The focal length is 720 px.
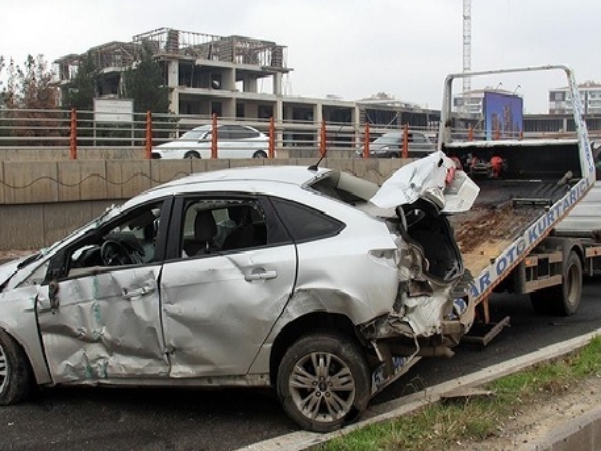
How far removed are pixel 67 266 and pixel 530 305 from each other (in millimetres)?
6405

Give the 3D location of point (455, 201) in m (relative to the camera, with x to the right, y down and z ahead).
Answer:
(1.17, -0.18, 5.48)

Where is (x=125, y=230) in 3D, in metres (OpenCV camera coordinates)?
(-1.32, 0.04, 5.42)

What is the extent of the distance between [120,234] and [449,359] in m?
3.18

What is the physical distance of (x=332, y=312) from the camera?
4561 millimetres

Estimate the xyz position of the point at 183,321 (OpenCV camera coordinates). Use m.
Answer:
(-0.78, 0.64, 4.77)

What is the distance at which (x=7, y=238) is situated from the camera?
14.6m

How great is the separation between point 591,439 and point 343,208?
2.14 meters

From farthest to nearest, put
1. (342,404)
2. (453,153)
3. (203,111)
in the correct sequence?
(203,111)
(453,153)
(342,404)

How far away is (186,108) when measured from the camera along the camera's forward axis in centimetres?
7240

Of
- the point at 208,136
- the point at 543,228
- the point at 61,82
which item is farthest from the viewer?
the point at 61,82

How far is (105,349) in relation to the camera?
4.96 m

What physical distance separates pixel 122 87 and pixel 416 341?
181 feet

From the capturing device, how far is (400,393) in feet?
18.0

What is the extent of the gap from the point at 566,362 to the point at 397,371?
6.34 ft

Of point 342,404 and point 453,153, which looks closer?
point 342,404

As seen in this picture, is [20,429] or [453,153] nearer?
[20,429]

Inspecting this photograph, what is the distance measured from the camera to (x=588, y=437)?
14.9 feet

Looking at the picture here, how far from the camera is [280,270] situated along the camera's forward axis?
15.3ft

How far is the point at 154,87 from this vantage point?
54.5 meters

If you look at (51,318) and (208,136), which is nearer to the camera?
(51,318)

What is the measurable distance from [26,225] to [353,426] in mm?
11925

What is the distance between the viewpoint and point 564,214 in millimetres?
8092
